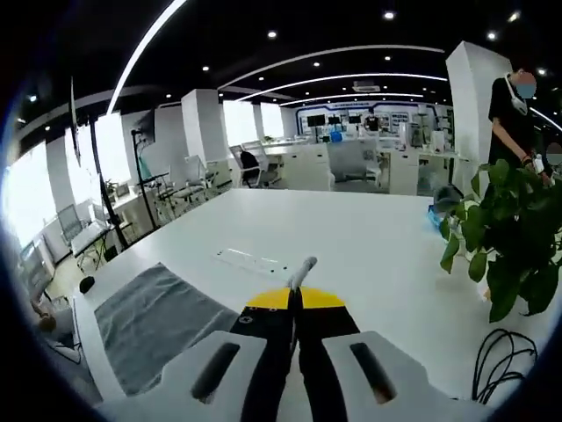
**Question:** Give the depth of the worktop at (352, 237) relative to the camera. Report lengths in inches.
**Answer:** 21.2 inches

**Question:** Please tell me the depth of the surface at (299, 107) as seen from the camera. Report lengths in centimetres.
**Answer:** 579.0 centimetres

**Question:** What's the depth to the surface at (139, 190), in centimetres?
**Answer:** 206.9 centimetres

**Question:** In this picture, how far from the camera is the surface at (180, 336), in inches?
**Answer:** 10.1 inches

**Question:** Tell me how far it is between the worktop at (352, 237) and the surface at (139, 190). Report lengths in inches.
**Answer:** 113.4 inches

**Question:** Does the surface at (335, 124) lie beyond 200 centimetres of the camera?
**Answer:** yes

